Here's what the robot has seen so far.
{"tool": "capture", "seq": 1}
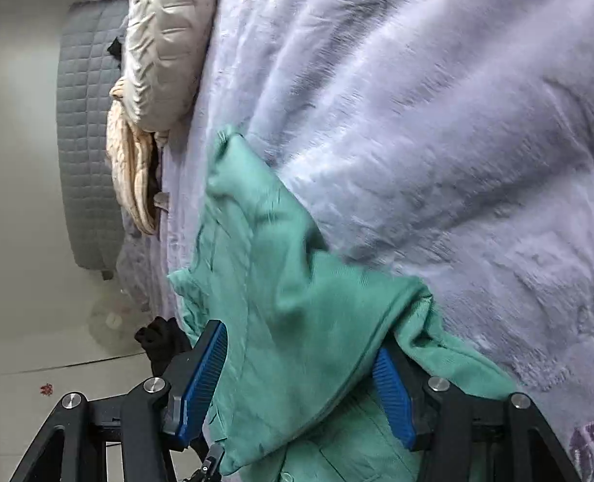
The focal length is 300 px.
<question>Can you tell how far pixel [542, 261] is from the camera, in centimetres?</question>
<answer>6.9 cm</answer>
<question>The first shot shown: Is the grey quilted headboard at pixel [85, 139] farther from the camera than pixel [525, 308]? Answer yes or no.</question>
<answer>yes</answer>
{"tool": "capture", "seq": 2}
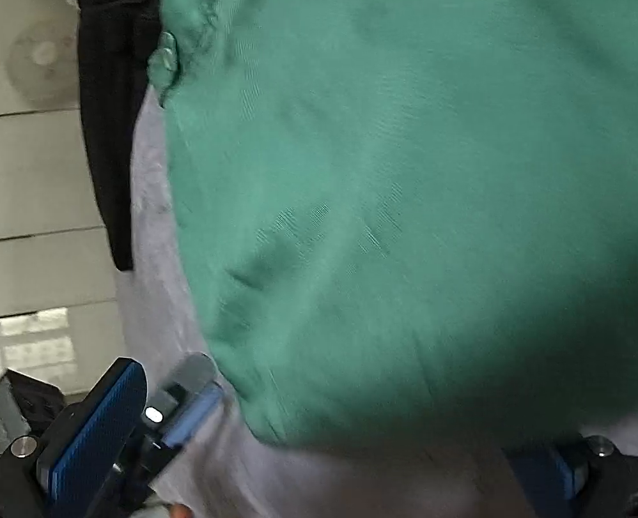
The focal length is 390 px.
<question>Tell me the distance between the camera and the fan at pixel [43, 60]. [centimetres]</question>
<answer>136.4 cm</answer>
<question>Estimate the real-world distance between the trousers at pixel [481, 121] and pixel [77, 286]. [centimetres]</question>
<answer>182.4 cm</answer>
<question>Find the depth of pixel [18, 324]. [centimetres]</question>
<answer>133.3 cm</answer>
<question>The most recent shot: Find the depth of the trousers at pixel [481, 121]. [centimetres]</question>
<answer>8.0 cm</answer>
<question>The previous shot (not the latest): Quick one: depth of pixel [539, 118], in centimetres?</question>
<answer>6.3 cm</answer>
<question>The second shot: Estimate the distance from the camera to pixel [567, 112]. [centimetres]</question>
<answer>6.4 cm</answer>
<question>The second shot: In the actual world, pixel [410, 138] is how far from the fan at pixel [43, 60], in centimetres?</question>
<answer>205.7 cm</answer>
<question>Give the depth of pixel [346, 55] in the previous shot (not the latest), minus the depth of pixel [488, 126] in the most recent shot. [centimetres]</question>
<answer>4.8 cm</answer>
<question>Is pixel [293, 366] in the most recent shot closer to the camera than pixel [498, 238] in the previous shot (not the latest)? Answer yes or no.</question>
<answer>no</answer>
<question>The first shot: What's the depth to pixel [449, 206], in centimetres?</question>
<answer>9.8 cm</answer>
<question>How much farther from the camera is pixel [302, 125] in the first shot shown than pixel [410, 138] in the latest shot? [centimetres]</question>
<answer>7.1 cm</answer>
